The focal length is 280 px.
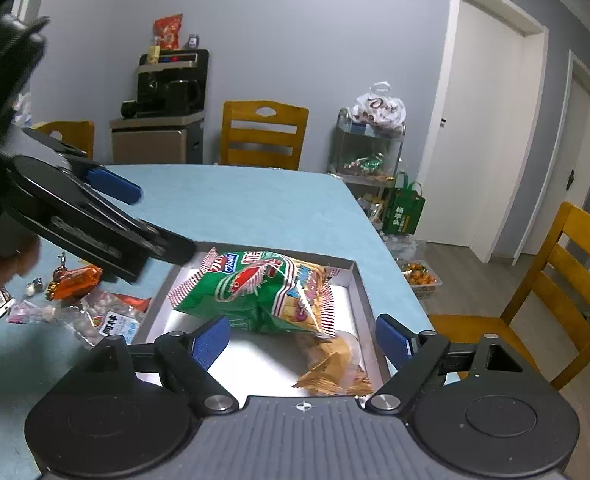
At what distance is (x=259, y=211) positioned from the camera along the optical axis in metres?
0.50

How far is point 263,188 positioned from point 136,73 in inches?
57.38

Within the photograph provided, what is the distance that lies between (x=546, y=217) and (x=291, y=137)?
2.62 meters

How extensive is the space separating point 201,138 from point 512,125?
2.23m

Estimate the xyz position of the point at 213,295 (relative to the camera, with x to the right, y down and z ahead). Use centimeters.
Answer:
(-6.6, 4.4, 21.9)

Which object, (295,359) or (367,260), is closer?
(295,359)

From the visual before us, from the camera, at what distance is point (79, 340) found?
18.1 centimetres

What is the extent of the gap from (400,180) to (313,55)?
3.019 feet

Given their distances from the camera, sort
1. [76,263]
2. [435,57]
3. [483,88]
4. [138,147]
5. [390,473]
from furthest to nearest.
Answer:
[483,88] → [435,57] → [138,147] → [76,263] → [390,473]

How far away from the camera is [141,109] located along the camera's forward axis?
125.4 centimetres

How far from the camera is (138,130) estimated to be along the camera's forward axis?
1134 mm

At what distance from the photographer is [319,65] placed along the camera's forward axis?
1352 mm

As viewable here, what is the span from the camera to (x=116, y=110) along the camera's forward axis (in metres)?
1.40

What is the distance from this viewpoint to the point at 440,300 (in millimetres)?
1551

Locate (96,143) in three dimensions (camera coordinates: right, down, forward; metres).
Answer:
(-1.346, -0.665, 1.487)

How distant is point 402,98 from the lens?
1.45 meters

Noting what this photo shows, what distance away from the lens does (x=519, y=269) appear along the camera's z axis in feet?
6.52

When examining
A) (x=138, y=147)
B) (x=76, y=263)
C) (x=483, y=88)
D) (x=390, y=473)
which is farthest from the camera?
(x=483, y=88)

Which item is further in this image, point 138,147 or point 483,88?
point 483,88

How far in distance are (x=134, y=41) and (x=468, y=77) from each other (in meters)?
2.15

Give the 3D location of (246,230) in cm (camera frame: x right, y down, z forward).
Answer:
(-7.5, -1.5, 44.1)

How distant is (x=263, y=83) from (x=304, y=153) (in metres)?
0.48

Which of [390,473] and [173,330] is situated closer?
[390,473]
